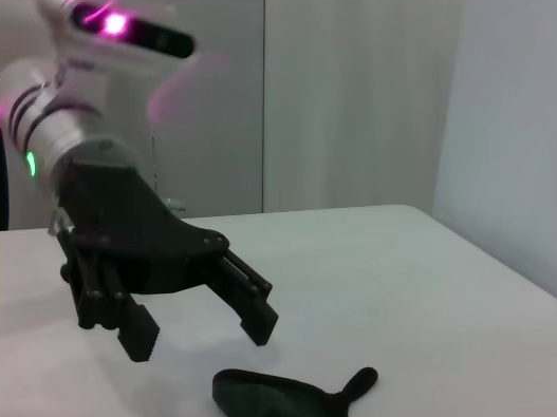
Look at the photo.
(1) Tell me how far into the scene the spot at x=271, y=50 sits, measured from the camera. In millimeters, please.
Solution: 1556
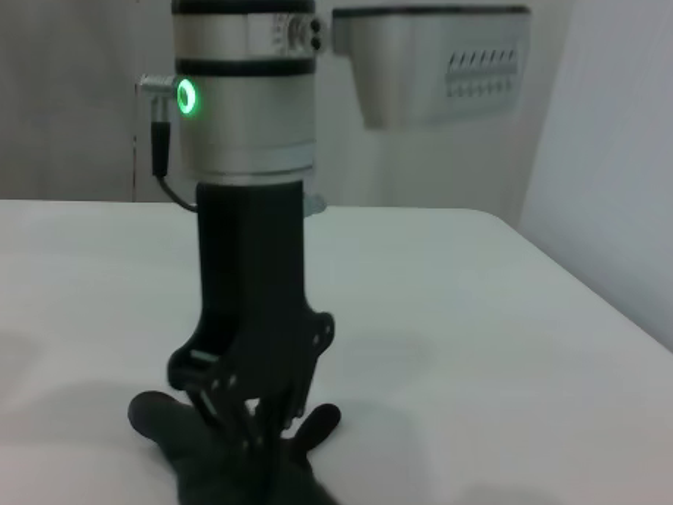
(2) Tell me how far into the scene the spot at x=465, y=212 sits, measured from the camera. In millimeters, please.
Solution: 878
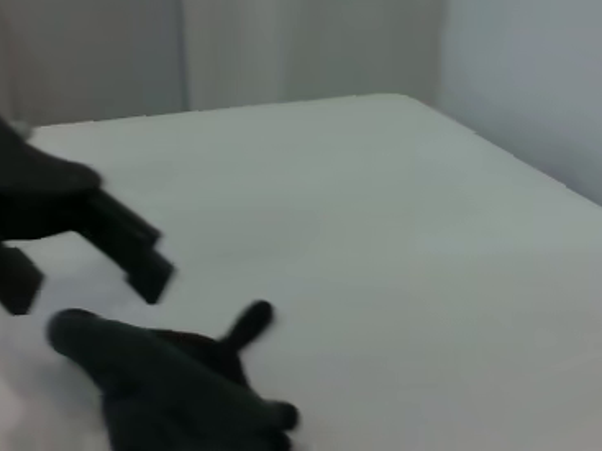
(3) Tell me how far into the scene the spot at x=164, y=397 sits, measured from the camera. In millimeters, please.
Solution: 434
